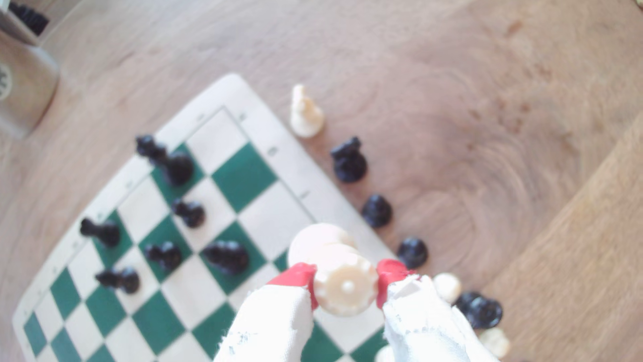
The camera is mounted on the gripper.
How far does the camera sit from the white queen seen at [344, 283]? 4.2 inches
Which of the two, the spot at [20, 223] or the spot at [169, 339], is further from the camera? The spot at [20, 223]
Compute the depth of the spot at [585, 240] in camera coordinates. 9.1 inches
The spot at [20, 223] from the white queen seen at [344, 283], distance? 14.4 inches
I want to know how far the spot at [364, 23] is from the spot at [585, 240]. 9.0 inches
What distance separates the spot at [452, 158] from the camera? 10.2 inches
Find the distance between the spot at [431, 93] and the camera. 10.7 inches
depth of the spot at [364, 23] 11.6 inches
